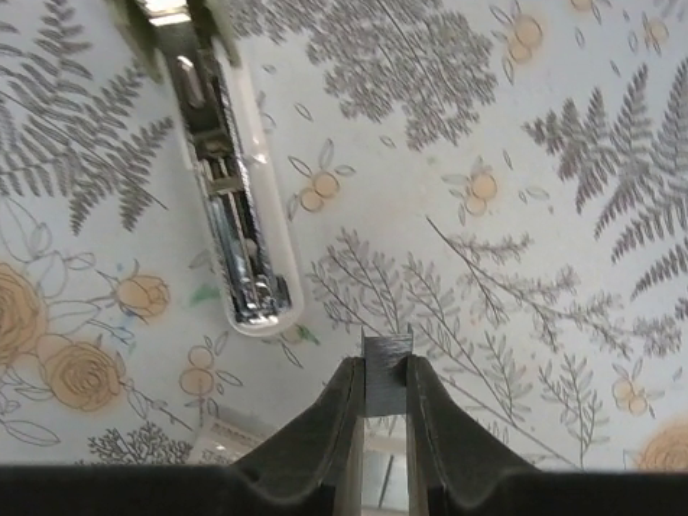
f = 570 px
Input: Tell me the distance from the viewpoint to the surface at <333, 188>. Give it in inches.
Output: Roughly 8.6 in.
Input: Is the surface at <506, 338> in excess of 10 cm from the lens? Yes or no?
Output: Yes.
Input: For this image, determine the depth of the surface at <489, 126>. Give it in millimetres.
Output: Roughly 217 mm.
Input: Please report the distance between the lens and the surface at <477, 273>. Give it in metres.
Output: Roughly 0.222 m.
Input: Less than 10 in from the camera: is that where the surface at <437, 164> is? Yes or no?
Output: Yes.
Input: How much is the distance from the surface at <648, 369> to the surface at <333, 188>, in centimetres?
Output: Roughly 15.2 cm.
